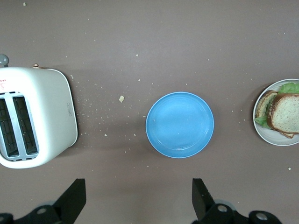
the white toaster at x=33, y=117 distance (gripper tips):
12.7 inches
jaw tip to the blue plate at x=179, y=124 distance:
15.5 inches
